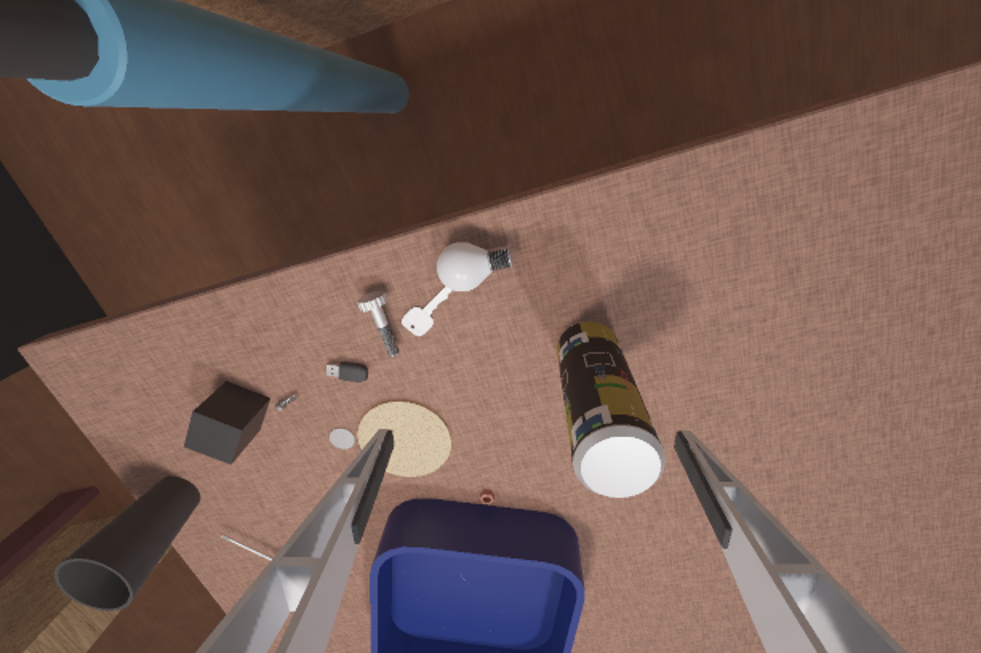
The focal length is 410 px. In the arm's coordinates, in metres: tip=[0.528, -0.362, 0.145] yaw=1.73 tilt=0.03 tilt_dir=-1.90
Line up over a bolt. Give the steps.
Bolt: pixel (381, 319)
Spot straight below the gripper: (527, 255)
Gap right in the picture: about -0.122 m
Gap up in the picture: about -0.050 m
Picture right, in the arm's axes = (cos(yaw), sin(yaw)) = (cos(1.73), sin(1.73)) = (-0.159, 0.987)
Picture up, in the arm's axes = (-sin(yaw), cos(yaw)) = (-0.987, -0.159)
Move = gap right * picture right + gap up * picture up = -0.122 * (-0.159, 0.987) + (-0.050) * (-0.987, -0.159) = (0.069, -0.112) m
Target = tip + move = (0.528, -0.362) + (0.069, -0.112) = (0.597, -0.474) m
Length of the move = sqrt(0.069^2 + (-0.112)^2) = 0.132 m
Lined up to begin with (within 0.02 m)? 0.132 >= 0.02, so no
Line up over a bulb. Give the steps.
Bulb: pixel (469, 264)
Spot straight below the gripper: (527, 255)
Gap right in the picture: about -0.043 m
Gap up in the picture: about 0.005 m (measured parallel to the ground, though from here the point appears below the landing spot)
Picture right, in the arm's axes = (cos(yaw), sin(yaw)) = (cos(1.73), sin(1.73)) = (-0.159, 0.987)
Picture up, in the arm's axes = (-sin(yaw), cos(yaw)) = (-0.987, -0.159)
Move = gap right * picture right + gap up * picture up = -0.043 * (-0.159, 0.987) + 0.005 * (-0.987, -0.159) = (0.002, -0.043) m
Target = tip + move = (0.528, -0.362) + (0.002, -0.043) = (0.530, -0.405) m
Length of the move = sqrt(0.002^2 + (-0.043)^2) = 0.043 m
Lined up to begin with (within 0.02 m)? 0.043 >= 0.02, so no
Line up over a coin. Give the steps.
Coin: pixel (341, 437)
Spot straight below the gripper: (527, 255)
Gap right in the picture: about -0.181 m
Gap up in the picture: about -0.189 m
Picture right, in the arm's axes = (cos(yaw), sin(yaw)) = (cos(1.73), sin(1.73)) = (-0.159, 0.987)
Picture up, in the arm's axes = (-sin(yaw), cos(yaw)) = (-0.987, -0.159)
Move = gap right * picture right + gap up * picture up = -0.181 * (-0.159, 0.987) + (-0.189) * (-0.987, -0.159) = (0.215, -0.149) m
Target = tip + move = (0.528, -0.362) + (0.215, -0.149) = (0.743, -0.511) m
Length of the move = sqrt(0.215^2 + (-0.149)^2) = 0.262 m
Lined up to begin with (within 0.02 m)? 0.262 >= 0.02, so no
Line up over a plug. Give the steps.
Plug: pixel (348, 372)
Spot straight below the gripper: (527, 255)
Gap right in the picture: about -0.160 m
Gap up in the picture: about -0.107 m
Picture right, in the arm's axes = (cos(yaw), sin(yaw)) = (cos(1.73), sin(1.73)) = (-0.159, 0.987)
Picture up, in the arm's axes = (-sin(yaw), cos(yaw)) = (-0.987, -0.159)
Move = gap right * picture right + gap up * picture up = -0.160 * (-0.159, 0.987) + (-0.107) * (-0.987, -0.159) = (0.131, -0.141) m
Target = tip + move = (0.528, -0.362) + (0.131, -0.141) = (0.659, -0.503) m
Length of the move = sqrt(0.131^2 + (-0.141)^2) = 0.192 m
Lined up to begin with (within 0.02 m)? 0.192 >= 0.02, so no
